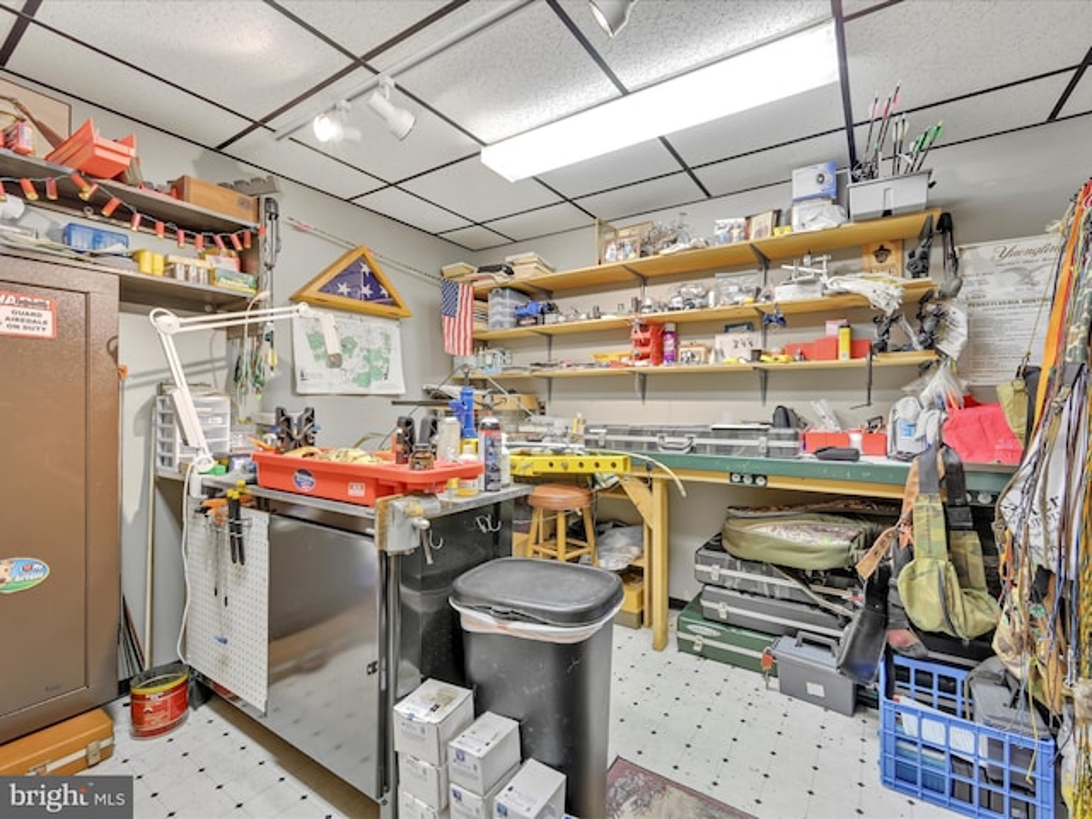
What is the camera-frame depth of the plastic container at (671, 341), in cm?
317.4
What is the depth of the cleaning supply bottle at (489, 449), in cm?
173.1
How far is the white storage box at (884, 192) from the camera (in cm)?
226.0
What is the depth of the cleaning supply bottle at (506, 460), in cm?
182.7
